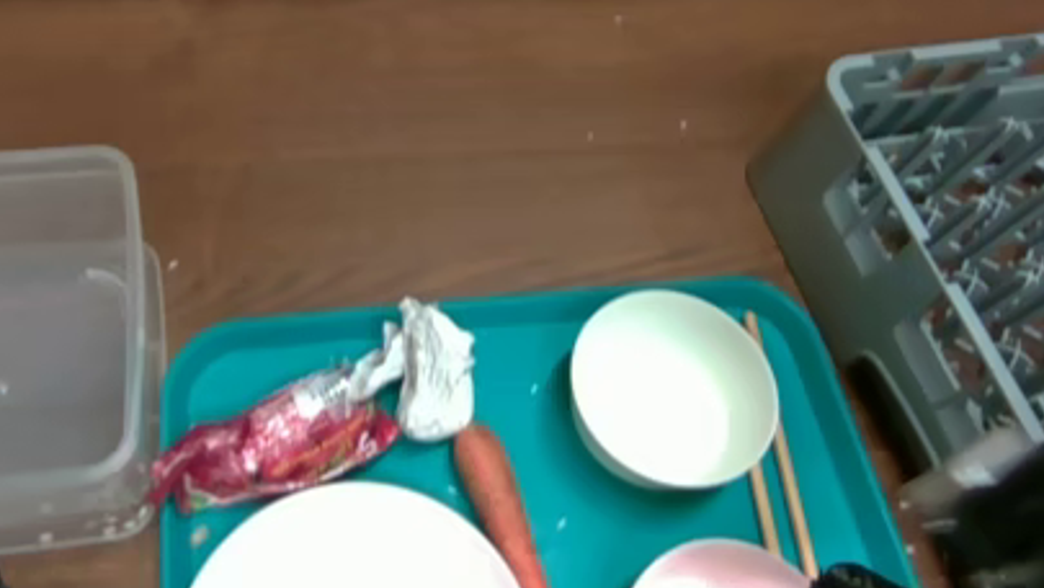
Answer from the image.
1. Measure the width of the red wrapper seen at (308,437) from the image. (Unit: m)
0.050 metres
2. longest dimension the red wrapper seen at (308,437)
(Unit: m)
0.130 metres
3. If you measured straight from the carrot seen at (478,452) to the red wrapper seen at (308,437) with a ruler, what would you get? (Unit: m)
0.096 metres
